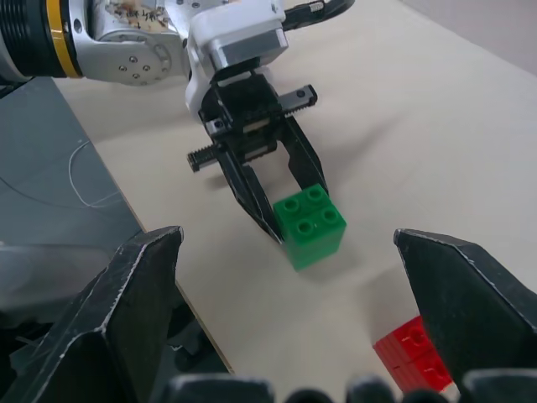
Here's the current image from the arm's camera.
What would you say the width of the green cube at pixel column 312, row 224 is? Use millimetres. Approximately 34 millimetres
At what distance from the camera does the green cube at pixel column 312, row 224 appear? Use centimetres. Approximately 18.2 centimetres
